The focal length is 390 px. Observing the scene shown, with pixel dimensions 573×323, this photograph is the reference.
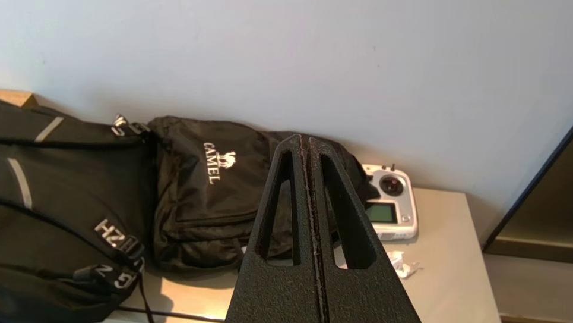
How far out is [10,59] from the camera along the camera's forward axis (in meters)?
0.697

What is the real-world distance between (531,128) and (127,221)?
70.4 cm

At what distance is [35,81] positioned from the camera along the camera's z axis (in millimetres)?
730

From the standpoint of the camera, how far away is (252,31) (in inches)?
24.21

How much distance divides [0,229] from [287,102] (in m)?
0.477

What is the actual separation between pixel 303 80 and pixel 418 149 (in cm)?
27.2

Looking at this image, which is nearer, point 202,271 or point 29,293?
point 29,293

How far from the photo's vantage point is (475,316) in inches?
24.88

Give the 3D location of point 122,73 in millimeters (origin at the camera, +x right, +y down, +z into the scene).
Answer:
(-302, -162, 695)

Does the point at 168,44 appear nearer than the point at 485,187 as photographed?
Yes

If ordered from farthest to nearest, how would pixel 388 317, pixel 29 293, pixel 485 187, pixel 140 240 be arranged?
pixel 485 187, pixel 140 240, pixel 29 293, pixel 388 317

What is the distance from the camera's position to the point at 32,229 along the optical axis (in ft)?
1.573

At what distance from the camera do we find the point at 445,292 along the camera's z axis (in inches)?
25.91

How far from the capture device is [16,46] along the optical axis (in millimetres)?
675

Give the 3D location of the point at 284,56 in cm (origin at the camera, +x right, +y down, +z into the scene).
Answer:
(-0.4, -17.4, 64.2)

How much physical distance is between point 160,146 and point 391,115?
43.3 centimetres

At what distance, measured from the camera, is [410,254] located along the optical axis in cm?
70.6

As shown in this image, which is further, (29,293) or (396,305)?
(29,293)

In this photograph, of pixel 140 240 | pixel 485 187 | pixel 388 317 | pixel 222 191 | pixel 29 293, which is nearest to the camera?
pixel 388 317

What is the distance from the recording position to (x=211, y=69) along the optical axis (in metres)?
0.673

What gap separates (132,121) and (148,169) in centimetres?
16.0

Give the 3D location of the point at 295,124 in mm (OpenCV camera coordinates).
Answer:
(17, -70, 742)

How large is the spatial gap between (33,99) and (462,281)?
89.1 cm
